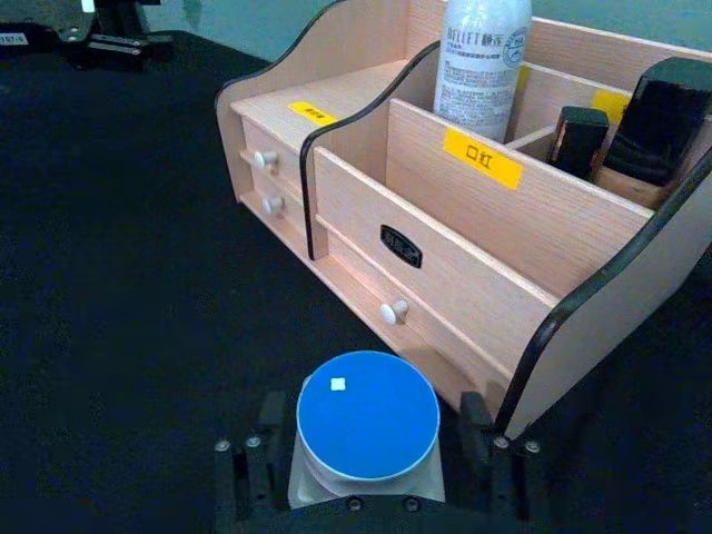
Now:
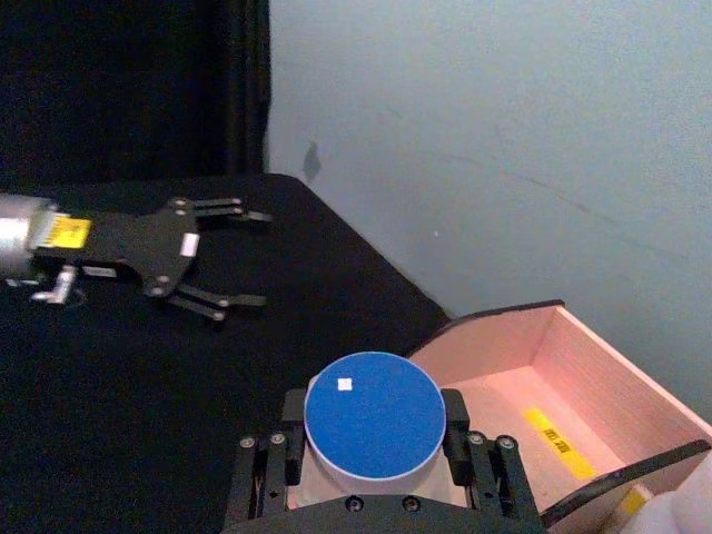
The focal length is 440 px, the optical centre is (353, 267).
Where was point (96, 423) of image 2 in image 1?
[61, 199]
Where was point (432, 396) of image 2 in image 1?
on the gripper
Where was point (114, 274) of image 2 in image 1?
[24, 40]
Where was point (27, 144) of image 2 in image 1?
out of view
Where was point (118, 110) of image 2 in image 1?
out of view
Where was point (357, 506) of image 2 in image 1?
on the gripper
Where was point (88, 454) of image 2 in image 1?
[64, 215]
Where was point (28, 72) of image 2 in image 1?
out of view
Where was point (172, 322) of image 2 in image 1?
[101, 136]
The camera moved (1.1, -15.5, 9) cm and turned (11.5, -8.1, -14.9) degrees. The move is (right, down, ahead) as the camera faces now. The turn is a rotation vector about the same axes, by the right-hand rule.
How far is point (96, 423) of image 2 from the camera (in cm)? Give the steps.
Match in image 1: (61, 199)
Lens distortion: small
With the camera's turn undone = (61, 199) rotated by (-11.5, 8.1, 14.9) degrees = (162, 231)
Parallax in y = 231 - 423 = -192 px
Pixels from centre = 231 - 267 = -36 px
Depth = (focal length · move down - pixels from centre · move ahead) / parallax = (440 · (-15.5) - (-36) · 9) / (-192) = (-6820 - (-324)) / (-192) = -6496 / (-192) = 33.8 cm
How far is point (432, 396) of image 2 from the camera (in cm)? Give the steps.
Match in image 1: it moves with the camera, so can't triangulate
Estimated depth ≈ 14.5 cm
